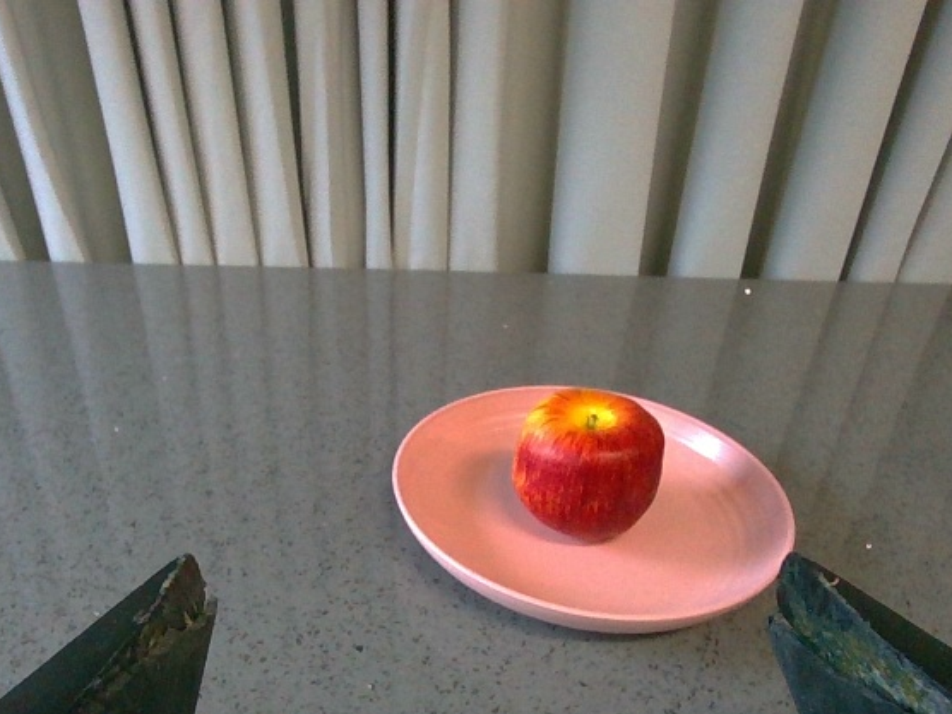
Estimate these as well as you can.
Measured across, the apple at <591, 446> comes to 7 cm.
